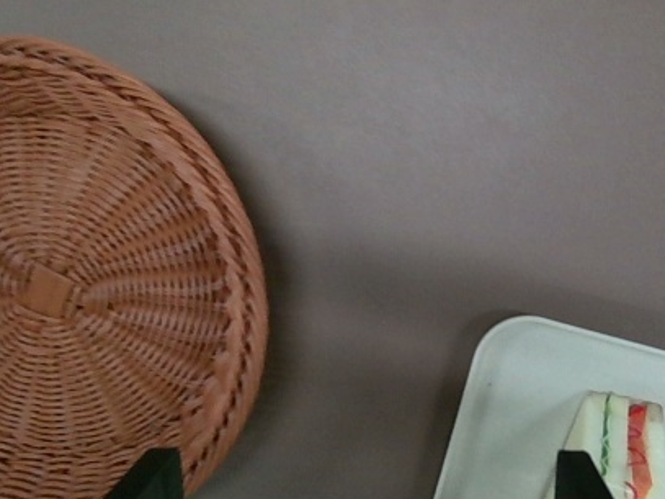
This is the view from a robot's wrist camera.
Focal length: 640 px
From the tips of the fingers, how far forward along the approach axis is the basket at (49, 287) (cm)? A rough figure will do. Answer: 23 centimeters.
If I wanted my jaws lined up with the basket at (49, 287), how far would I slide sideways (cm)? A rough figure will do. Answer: Left 22 centimeters.
